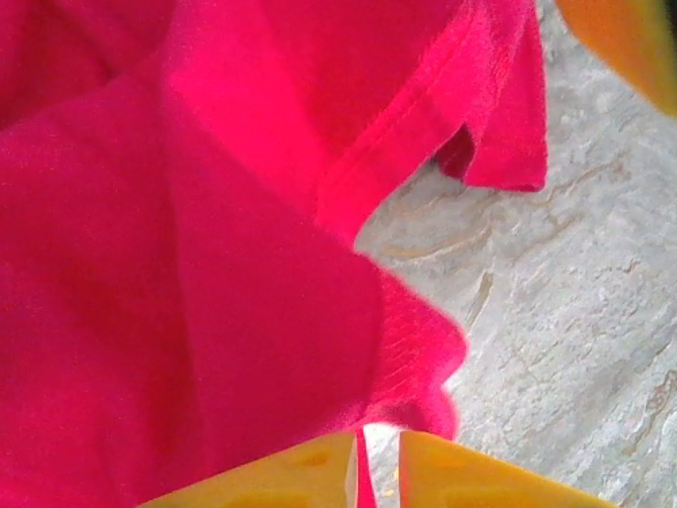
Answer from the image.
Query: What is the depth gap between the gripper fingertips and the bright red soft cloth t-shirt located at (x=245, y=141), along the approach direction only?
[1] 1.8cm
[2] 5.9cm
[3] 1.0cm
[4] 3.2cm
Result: [2] 5.9cm
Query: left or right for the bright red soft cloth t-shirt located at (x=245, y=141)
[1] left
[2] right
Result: [1] left
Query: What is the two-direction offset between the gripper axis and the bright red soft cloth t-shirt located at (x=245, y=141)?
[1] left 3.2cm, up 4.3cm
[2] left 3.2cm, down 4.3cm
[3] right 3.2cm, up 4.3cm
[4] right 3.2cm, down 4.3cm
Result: [1] left 3.2cm, up 4.3cm
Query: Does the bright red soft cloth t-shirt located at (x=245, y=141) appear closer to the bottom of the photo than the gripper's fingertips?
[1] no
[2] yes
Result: [1] no
